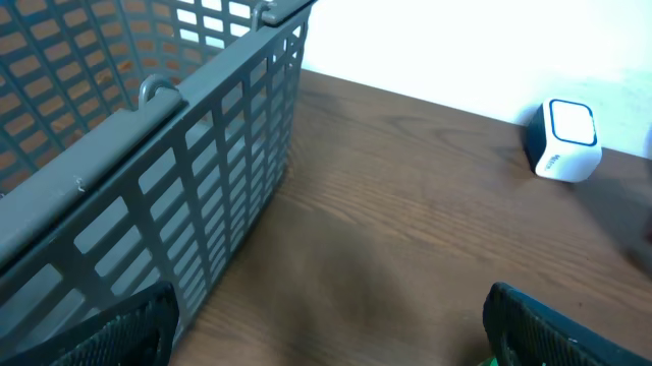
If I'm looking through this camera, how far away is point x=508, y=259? Close to 0.427 meters.
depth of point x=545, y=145 Around 0.510 meters.
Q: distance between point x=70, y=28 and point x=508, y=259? About 0.588 meters, straight-line.
